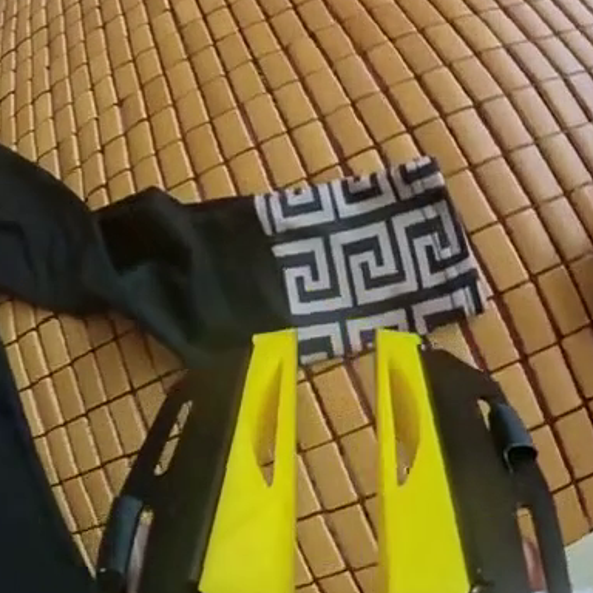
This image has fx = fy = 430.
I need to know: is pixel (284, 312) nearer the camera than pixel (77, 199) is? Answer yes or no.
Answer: Yes.
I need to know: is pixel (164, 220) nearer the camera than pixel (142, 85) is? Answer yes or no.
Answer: Yes.
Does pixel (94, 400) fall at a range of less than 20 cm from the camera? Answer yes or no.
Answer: No.
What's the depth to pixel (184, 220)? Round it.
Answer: 29 cm.
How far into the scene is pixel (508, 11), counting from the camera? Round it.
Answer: 28 cm.
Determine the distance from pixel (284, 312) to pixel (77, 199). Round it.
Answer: 19 cm.
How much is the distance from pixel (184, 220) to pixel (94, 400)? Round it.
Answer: 15 cm.
